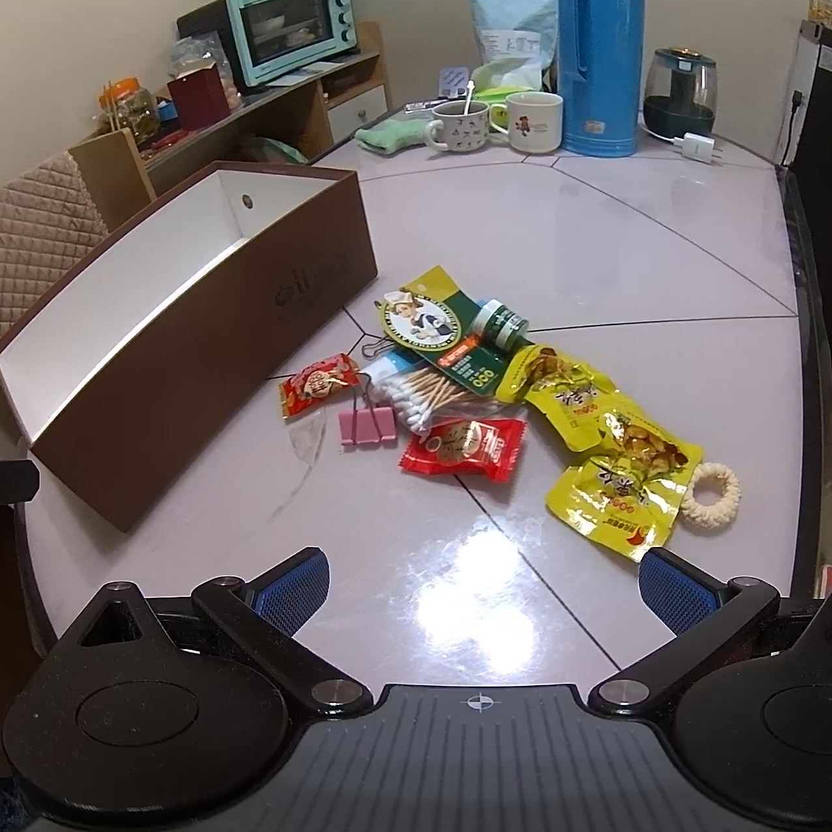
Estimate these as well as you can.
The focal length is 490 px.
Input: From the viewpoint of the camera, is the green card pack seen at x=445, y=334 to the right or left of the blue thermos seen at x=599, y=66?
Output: Left.
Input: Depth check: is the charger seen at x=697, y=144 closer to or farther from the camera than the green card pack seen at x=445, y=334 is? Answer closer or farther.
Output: Farther.
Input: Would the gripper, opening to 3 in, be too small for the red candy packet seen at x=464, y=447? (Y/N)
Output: N.
